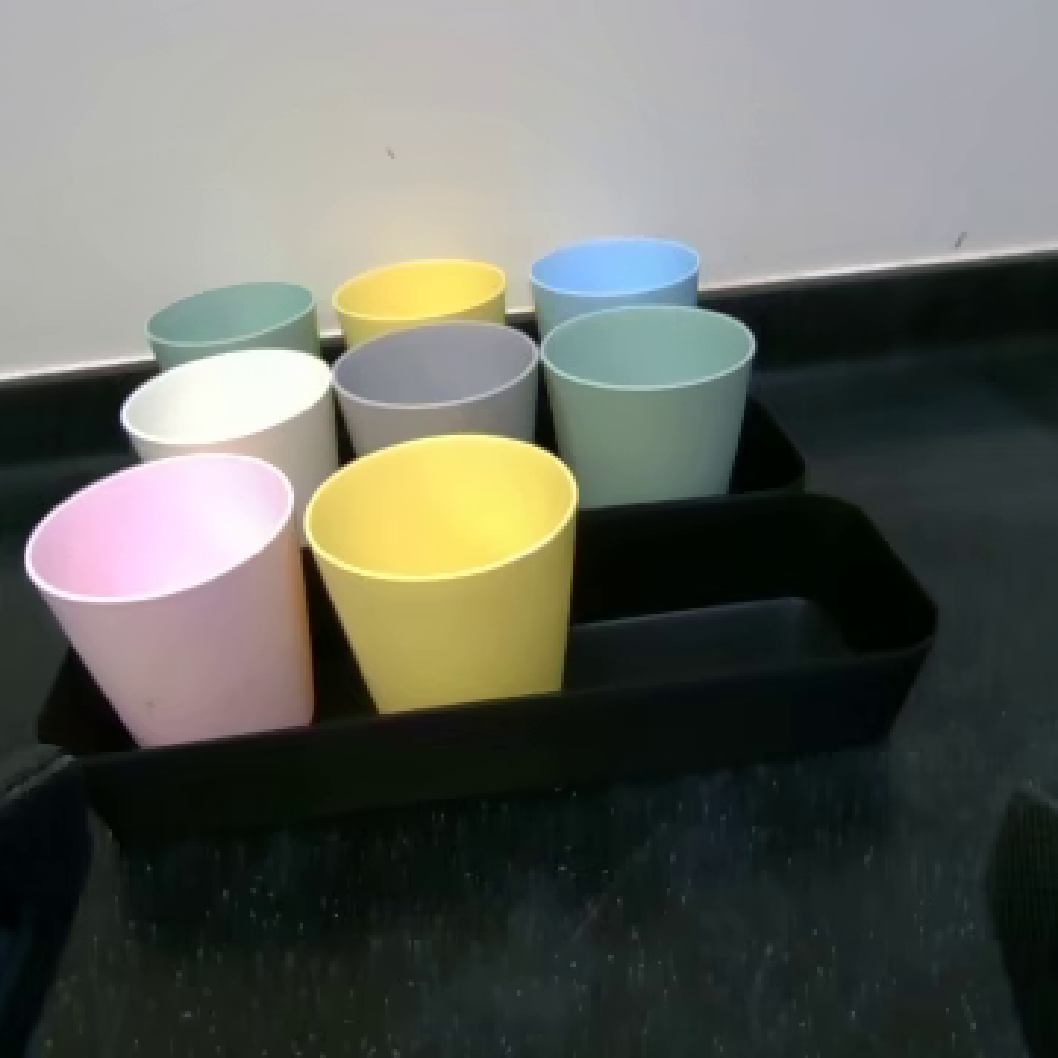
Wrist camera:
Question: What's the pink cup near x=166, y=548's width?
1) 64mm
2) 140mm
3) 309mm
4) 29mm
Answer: 1

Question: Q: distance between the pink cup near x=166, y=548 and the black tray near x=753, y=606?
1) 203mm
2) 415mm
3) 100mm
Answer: 1

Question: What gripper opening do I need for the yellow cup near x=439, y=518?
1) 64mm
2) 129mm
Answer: 1

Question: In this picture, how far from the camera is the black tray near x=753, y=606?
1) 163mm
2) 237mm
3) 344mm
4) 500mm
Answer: 3

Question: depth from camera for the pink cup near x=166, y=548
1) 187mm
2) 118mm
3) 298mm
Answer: 3

